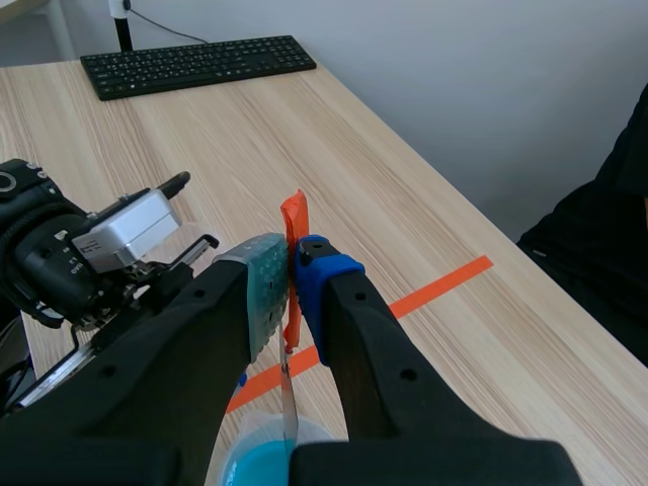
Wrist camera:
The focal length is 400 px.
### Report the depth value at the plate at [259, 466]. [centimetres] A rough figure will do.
33

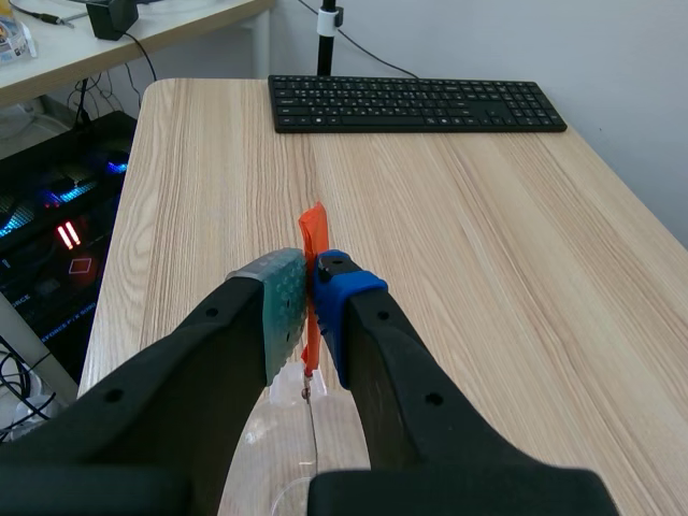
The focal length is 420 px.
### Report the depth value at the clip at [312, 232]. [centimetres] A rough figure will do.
13

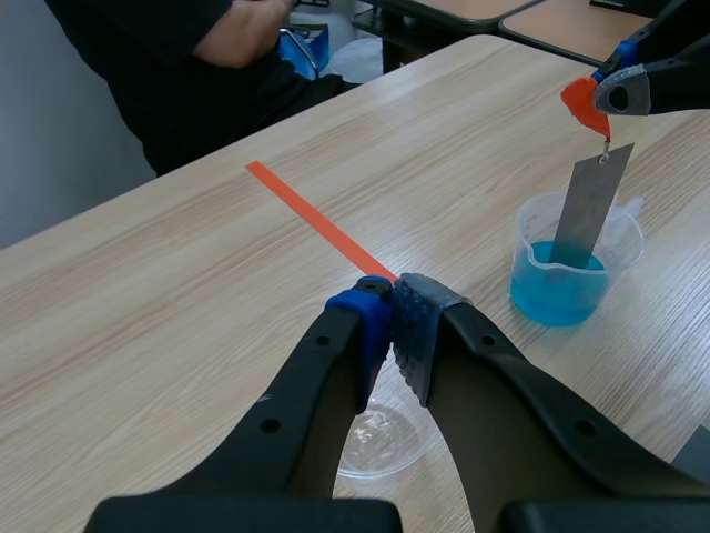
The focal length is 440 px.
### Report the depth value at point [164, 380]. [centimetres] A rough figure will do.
37

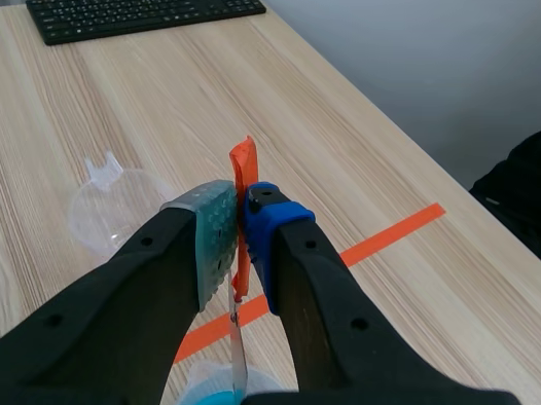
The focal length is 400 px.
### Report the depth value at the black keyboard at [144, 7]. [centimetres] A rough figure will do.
71

